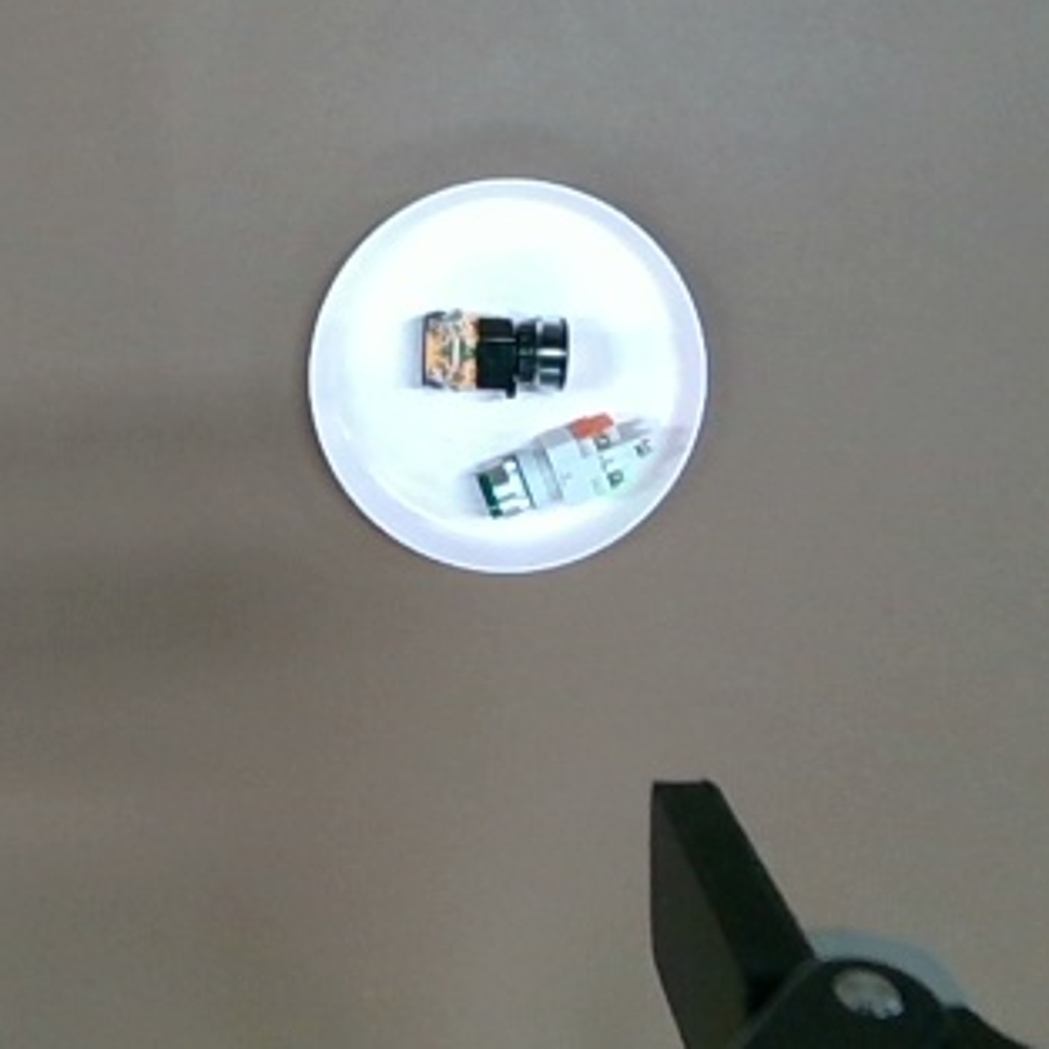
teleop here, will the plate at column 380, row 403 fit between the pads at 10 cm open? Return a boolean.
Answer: false
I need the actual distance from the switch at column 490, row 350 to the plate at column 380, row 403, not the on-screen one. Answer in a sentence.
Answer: Measured point to point, the switch at column 490, row 350 and the plate at column 380, row 403 are 6.1 cm apart.
